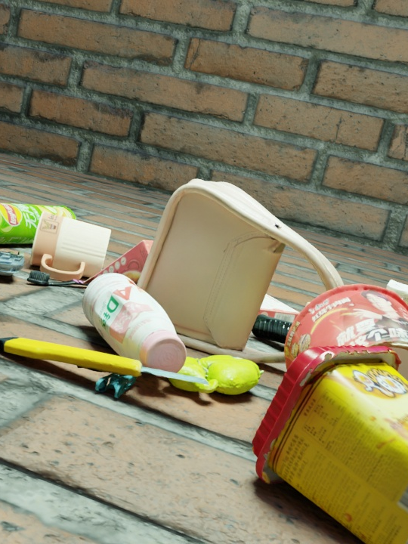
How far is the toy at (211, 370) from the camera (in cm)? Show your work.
Endpoints: (179, 371), (260, 377)
True size ~ 8.0 cm
Size in the image = sqrt((260 - 179)**2 + (377 - 371)**2) = 81 px
Focal length ~ 690 px
Depth = focal length * true size / size in the image = 690 * 8.0 / 81 = 68.1 cm
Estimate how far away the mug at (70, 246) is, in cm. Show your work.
Endpoints: (33, 241), (105, 259)
True size ~ 11.0 cm
Size in the image = sqrt((105 - 33)**2 + (259 - 241)**2) = 74 px
Depth = focal length * true size / size in the image = 690 * 11.0 / 74 = 102.6 cm
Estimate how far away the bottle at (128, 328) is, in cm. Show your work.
Endpoints: (91, 281), (179, 370)
True size ~ 12.9 cm
Size in the image = sqrt((179 - 91)**2 + (370 - 281)**2) = 125 px
Depth = focal length * true size / size in the image = 690 * 12.9 / 125 = 71.2 cm
